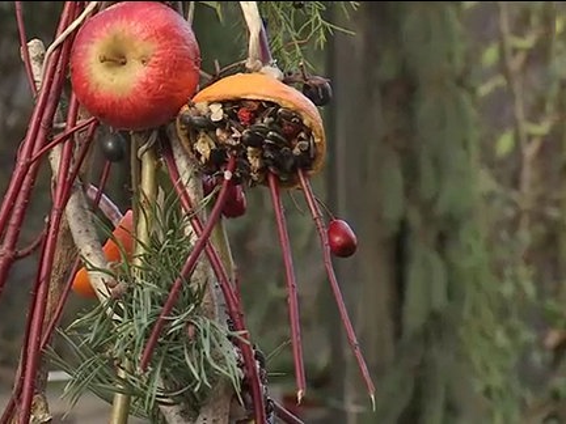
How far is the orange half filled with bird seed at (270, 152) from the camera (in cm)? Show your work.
Edges: (179, 129), (325, 129)
Physical size: about 8.4 cm
Size in pixels = 325 - 179 = 146 px
Focal length: about 2490 px
Depth = focal length * physical size / size in pixels = 2490 * 8.4 / 146 = 143.3 cm
